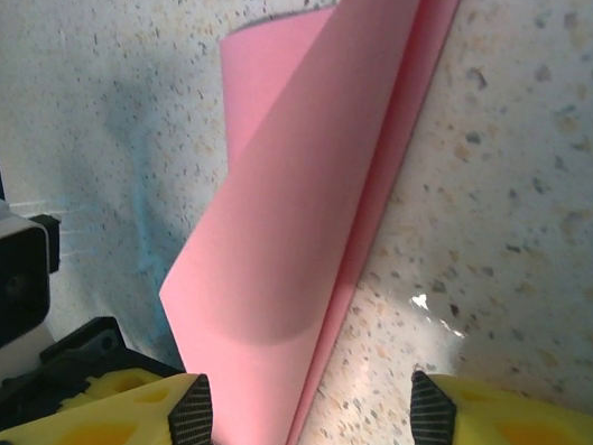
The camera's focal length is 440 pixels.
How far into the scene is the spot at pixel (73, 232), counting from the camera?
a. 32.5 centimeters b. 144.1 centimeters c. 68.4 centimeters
a
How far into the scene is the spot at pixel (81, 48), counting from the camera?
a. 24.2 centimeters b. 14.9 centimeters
a
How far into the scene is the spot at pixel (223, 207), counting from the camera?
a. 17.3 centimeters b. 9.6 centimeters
b
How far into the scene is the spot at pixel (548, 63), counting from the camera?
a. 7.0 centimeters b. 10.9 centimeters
a
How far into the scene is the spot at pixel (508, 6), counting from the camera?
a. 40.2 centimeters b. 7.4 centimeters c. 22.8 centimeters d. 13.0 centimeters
b
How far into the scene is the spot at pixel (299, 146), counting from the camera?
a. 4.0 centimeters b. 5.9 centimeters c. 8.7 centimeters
c
